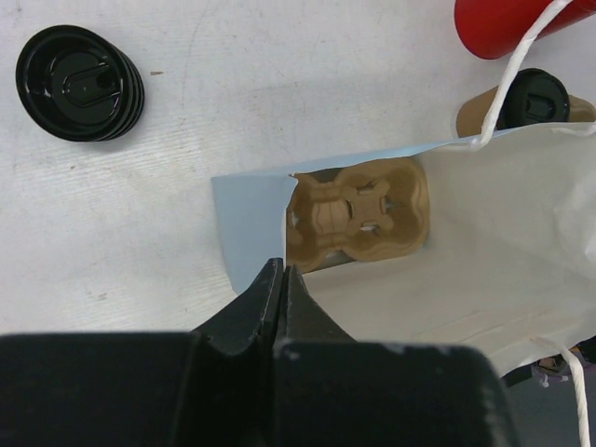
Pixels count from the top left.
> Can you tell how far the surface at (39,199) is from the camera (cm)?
34.4 centimetres
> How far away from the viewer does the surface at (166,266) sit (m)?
0.382 metres
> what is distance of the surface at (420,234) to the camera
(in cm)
38.8 centimetres
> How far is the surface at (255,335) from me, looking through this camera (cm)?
7.6 centimetres
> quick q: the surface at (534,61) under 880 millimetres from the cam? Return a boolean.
true
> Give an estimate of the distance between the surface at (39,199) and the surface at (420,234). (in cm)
38.0 centimetres
